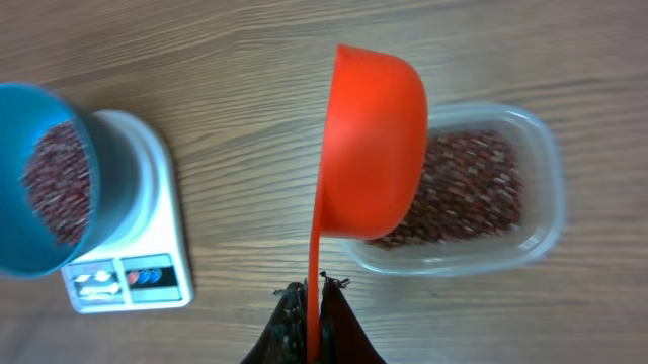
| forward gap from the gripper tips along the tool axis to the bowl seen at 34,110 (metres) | 0.238 |
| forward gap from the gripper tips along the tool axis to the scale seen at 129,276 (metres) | 0.209 |
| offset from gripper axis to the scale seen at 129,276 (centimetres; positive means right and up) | [-21.2, -17.3] |
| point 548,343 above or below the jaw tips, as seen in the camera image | below |
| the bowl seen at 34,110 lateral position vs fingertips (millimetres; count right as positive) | -276 |
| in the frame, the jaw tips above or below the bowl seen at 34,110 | below |
